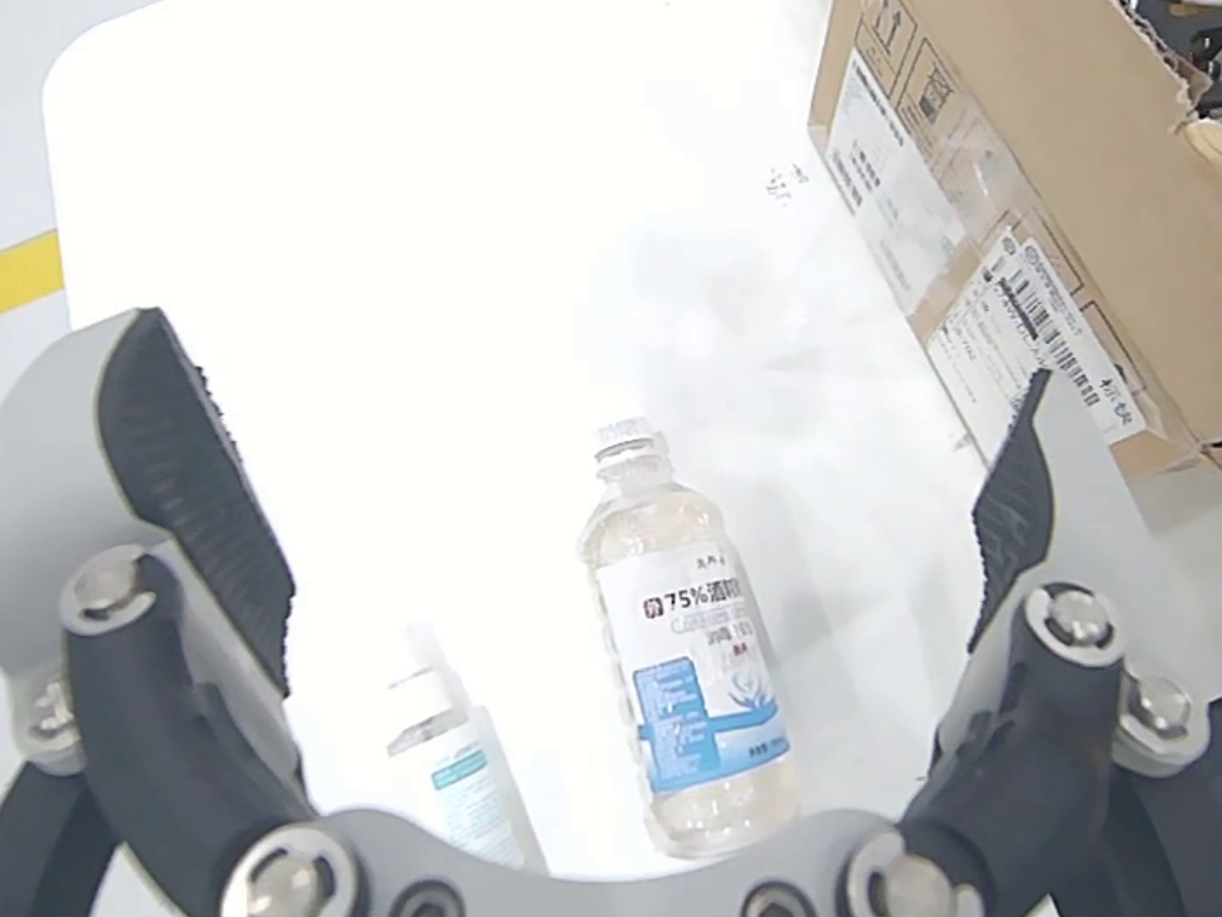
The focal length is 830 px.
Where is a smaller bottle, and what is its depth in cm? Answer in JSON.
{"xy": [460, 791], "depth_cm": 35.0}
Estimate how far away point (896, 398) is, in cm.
42.2
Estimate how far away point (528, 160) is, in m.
0.48
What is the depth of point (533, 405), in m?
0.43
